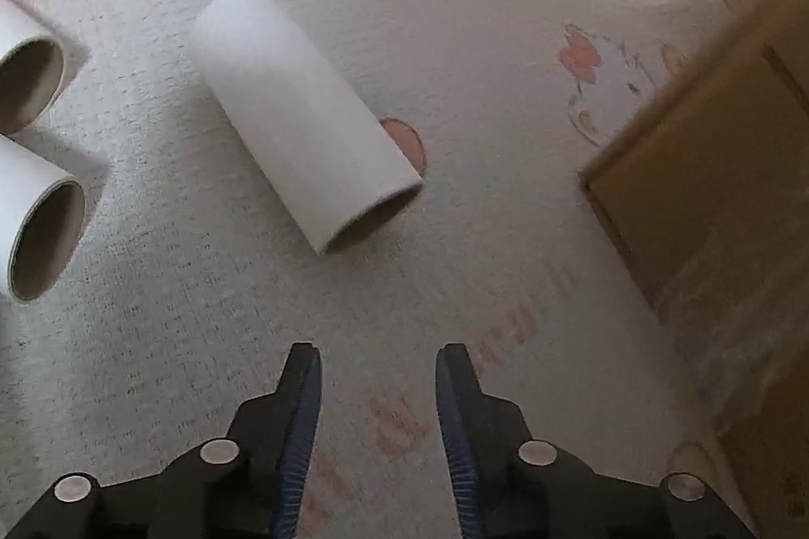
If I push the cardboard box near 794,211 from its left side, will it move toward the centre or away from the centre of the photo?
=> away from the centre
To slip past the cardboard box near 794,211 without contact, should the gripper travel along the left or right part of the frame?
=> left
